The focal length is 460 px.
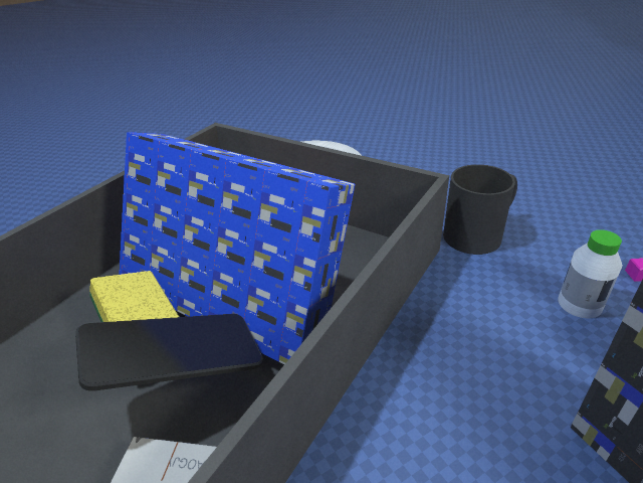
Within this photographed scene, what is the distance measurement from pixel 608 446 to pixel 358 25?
1.729 metres

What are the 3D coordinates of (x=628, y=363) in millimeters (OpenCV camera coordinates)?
(236, 94, 356)

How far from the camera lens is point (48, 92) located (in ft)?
4.349

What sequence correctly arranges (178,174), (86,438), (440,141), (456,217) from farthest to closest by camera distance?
(440,141) > (456,217) > (178,174) > (86,438)

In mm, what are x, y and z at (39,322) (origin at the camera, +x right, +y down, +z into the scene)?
(-353, 101, 578)

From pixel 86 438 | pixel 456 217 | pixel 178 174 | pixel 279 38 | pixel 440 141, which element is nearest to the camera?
pixel 86 438

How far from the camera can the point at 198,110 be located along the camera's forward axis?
115.1 centimetres

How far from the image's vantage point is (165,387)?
1.610 ft

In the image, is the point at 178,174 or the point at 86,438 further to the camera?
the point at 178,174

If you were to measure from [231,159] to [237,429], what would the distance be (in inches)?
10.64

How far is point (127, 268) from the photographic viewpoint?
0.587 meters

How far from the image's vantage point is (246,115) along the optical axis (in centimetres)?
110.8

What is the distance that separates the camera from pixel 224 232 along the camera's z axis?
0.494 metres

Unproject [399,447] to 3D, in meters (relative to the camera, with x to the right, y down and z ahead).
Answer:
(0.072, 0.191, 0.429)

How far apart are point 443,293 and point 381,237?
137 mm

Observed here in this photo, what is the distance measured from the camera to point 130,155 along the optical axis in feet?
1.806

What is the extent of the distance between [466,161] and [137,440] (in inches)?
27.95

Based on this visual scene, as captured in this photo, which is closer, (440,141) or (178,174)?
(178,174)

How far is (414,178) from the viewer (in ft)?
1.988

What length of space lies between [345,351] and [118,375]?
200 millimetres

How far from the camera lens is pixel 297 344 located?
0.468m

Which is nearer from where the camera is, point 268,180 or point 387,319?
point 268,180

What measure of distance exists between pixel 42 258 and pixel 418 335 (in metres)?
0.465
